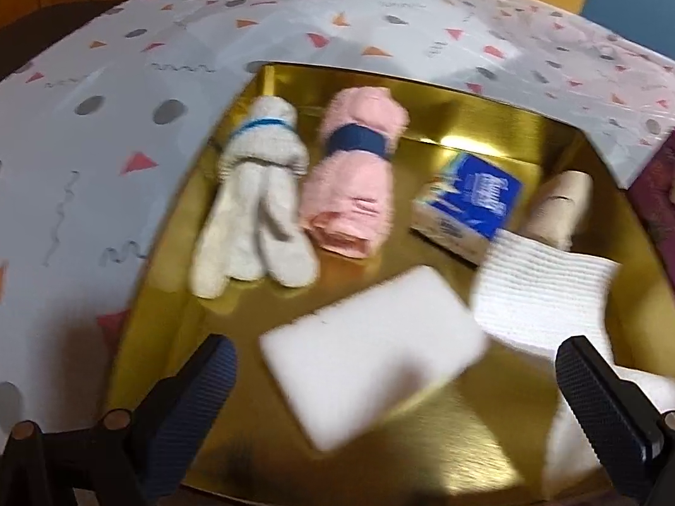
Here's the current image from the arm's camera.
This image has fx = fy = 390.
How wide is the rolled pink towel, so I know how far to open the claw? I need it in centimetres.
4.4 cm

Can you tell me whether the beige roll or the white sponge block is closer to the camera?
the white sponge block

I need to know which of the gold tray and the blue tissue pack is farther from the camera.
the blue tissue pack

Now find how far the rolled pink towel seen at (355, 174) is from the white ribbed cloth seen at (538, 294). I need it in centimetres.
12.2 cm

